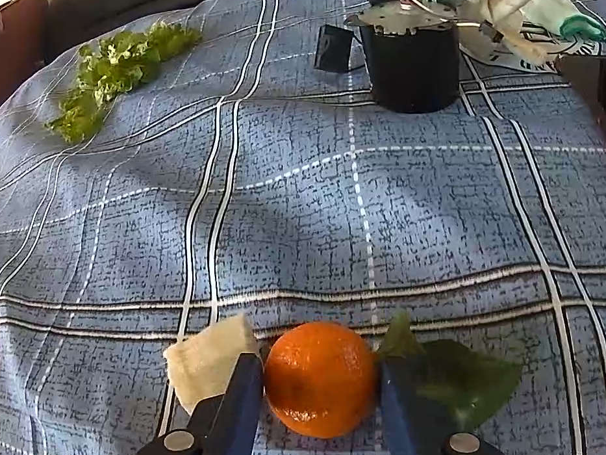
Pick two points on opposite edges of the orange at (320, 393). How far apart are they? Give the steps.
True size ≈ 3.6 cm
Edge pixels: (320, 321), (320, 438)
Size in the image = 438 - 321 = 117 px
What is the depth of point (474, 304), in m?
0.142
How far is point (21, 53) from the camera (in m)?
1.099
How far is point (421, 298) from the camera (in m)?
0.151
